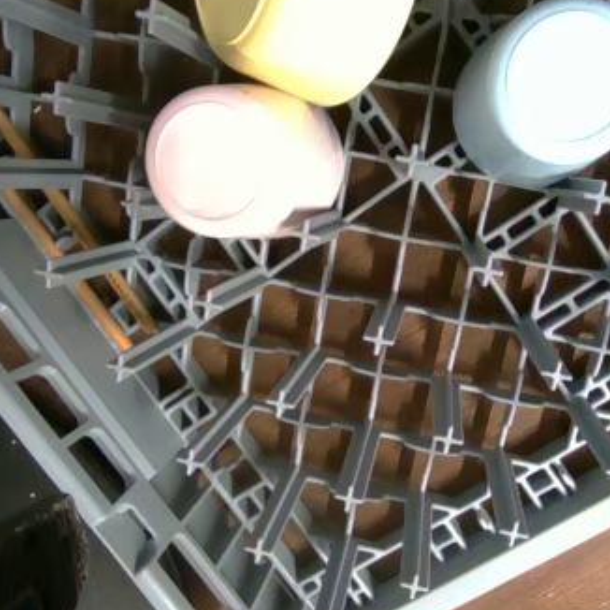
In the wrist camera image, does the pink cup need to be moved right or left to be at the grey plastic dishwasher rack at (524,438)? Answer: right
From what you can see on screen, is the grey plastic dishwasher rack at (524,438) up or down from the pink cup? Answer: down
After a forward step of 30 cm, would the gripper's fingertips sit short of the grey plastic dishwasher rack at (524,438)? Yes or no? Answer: No.
